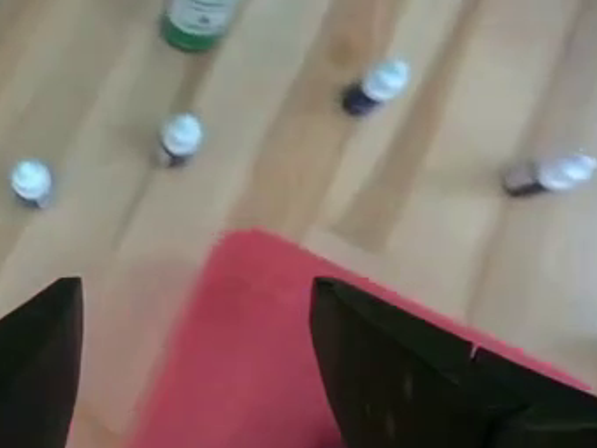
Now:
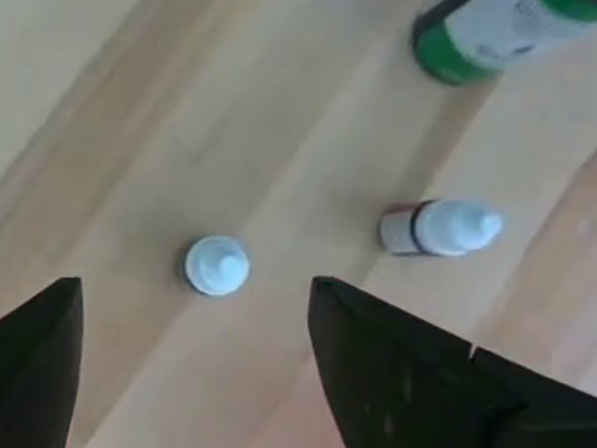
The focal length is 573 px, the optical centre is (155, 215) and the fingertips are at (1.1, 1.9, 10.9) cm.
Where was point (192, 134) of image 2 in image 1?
[19, 105]
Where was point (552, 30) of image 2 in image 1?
[207, 5]
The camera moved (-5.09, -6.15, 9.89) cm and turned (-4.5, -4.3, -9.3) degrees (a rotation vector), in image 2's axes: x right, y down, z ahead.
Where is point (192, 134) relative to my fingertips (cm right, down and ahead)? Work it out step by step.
In image 1: (19, 105)
Lens distortion: small
With the camera's turn undone = (19, 105) rotated by (4.5, 4.3, 9.3) degrees = (85, 42)
Shift in x = 85 - 192 = -107 px
Pixels from centre = 85 - 155 = -70 px
Depth = (focal length * move right - pixels from centre * move ahead) / shift = (573 * (-5.09) - (-70) * 9.89) / (-107) = (-2916.57 - (-692.3)) / (-107) = -2224.27 / (-107) = 20.8 cm
Right of the camera = (x - centre x) * depth / focal length = (192 - 155) * 20.8 / 573 = 1.3 cm
Down from the camera = (y - centre y) * depth / focal length = (134 - 215) * 20.8 / 573 = -2.9 cm
From the fingertips = (right, down, depth) - fingertips = (1.3, -2.9, 20.8) - (1.1, 1.9, 10.9) = (0.2, -4.8, 9.9) cm
Between the fingers? no
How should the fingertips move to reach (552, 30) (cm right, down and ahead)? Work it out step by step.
In image 1: (207, 5)
Lens distortion: small
With the camera's turn undone = (207, 5) rotated by (4.5, 4.3, 9.3) degrees = (292, -35)
Shift in x = 292 - 552 = -260 px
Pixels from centre = 292 - 155 = 137 px
Depth = (focal length * move right - pixels from centre * move ahead) / shift = (573 * (-5.09) - 137 * 9.89) / (-260) = (-2916.57 - 1354.93) / (-260) = -4271.5 / (-260) = 16.4 cm
Right of the camera = (x - centre x) * depth / focal length = (552 - 155) * 16.4 / 573 = 11.4 cm
Down from the camera = (y - centre y) * depth / focal length = (30 - 215) * 16.4 / 573 = -5.3 cm
From the fingertips = (right, down, depth) - fingertips = (11.4, -5.3, 16.4) - (1.1, 1.9, 10.9) = (10.3, -7.2, 5.5) cm
Between the fingers? no
